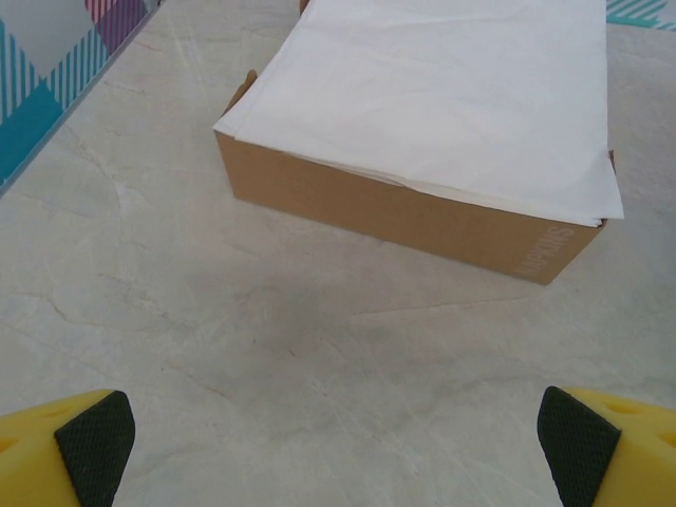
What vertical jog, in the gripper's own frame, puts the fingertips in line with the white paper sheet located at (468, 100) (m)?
0.048 m up
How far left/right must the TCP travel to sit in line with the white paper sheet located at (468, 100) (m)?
0.076 m right
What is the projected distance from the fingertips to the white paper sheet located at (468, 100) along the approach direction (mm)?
178 mm
